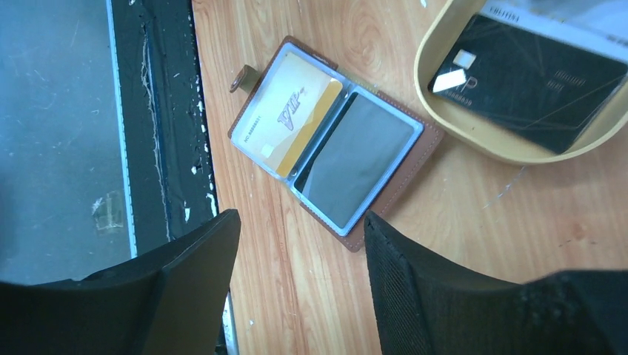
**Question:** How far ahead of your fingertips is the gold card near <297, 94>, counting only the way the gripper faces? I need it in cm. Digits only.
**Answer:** 12.6

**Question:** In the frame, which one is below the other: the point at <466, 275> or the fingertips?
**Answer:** The point at <466, 275>

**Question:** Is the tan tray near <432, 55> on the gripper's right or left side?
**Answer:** right

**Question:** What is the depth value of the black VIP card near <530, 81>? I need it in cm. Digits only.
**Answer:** 18.3

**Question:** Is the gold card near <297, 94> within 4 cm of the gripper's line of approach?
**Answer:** Yep

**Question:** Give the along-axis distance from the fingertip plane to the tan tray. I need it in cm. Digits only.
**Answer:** 9.8

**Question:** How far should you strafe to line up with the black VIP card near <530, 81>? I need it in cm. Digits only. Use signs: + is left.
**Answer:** -13.3

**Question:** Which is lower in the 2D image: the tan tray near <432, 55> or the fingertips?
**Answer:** The fingertips

